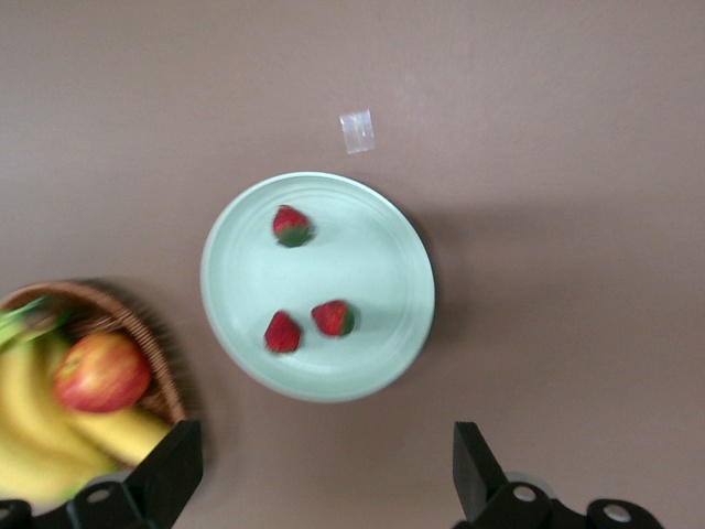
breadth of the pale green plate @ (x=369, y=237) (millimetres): 200
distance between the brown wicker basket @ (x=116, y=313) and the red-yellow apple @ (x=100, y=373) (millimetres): 53
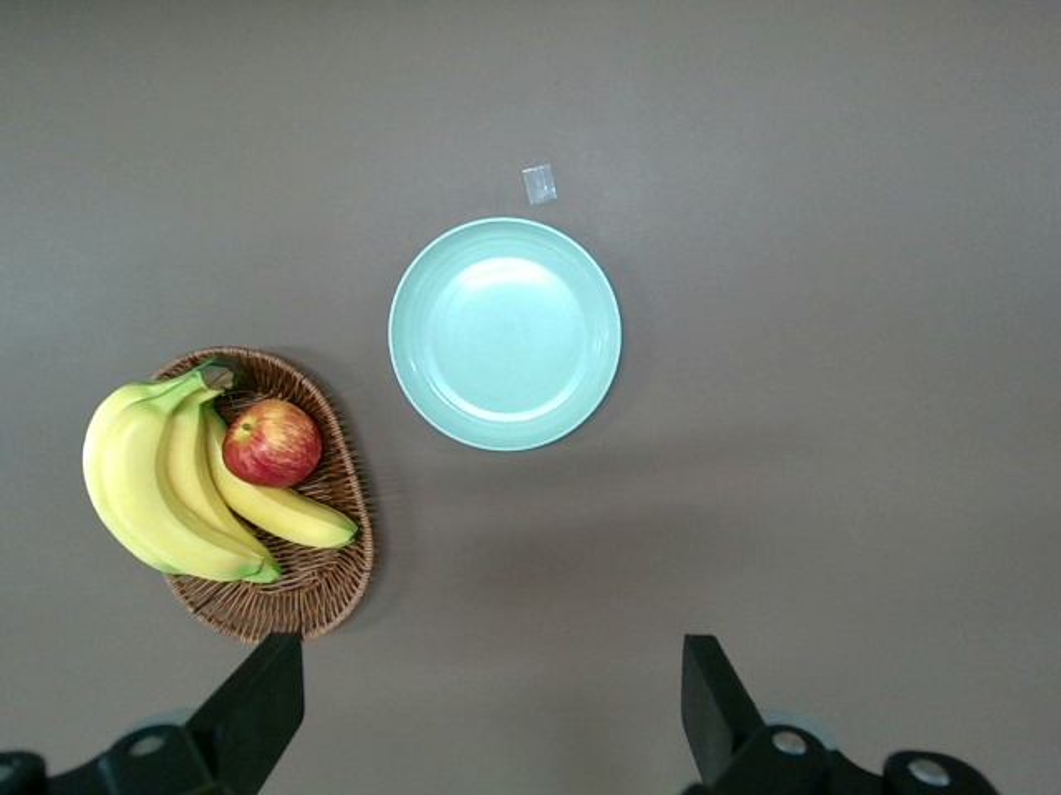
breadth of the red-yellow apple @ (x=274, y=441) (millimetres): 76
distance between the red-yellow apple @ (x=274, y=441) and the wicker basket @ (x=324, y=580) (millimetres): 157
